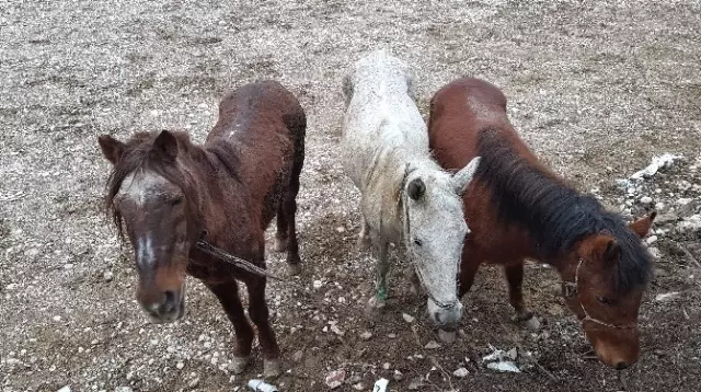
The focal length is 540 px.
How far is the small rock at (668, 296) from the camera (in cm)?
482.0
